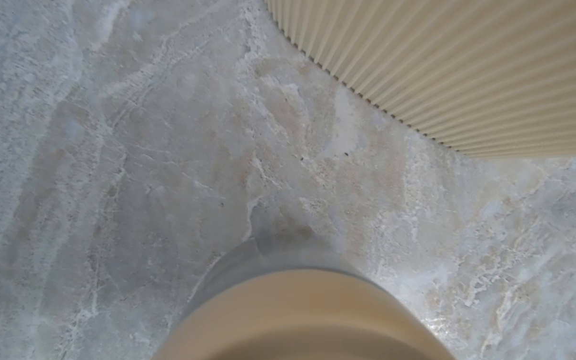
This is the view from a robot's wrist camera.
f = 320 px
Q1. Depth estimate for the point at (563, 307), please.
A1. 18.0cm.

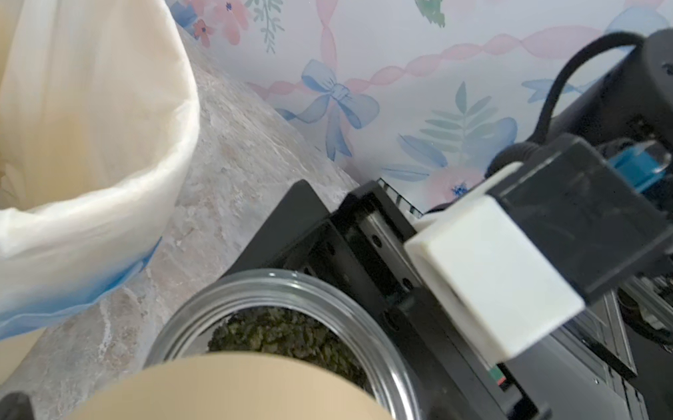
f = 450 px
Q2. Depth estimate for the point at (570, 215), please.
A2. 11.8cm.

